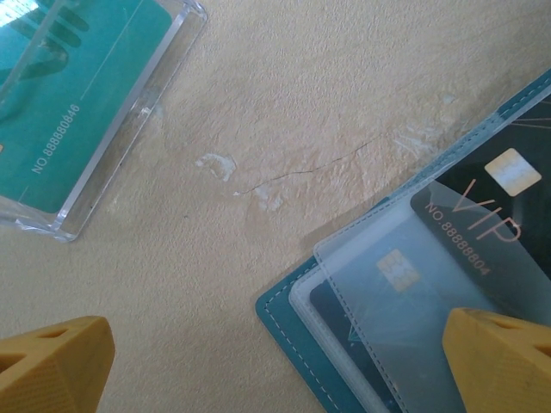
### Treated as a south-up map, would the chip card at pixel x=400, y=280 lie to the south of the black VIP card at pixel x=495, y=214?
no

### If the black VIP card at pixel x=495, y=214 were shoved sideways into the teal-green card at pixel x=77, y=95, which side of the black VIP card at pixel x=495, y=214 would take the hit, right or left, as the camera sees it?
left

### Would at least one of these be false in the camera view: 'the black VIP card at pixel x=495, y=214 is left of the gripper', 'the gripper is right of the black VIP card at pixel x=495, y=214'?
yes

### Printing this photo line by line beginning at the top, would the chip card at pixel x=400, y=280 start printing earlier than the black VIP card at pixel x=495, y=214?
no

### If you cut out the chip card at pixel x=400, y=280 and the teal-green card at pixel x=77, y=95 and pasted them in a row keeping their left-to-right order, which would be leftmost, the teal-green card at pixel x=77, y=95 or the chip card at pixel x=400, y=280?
the teal-green card

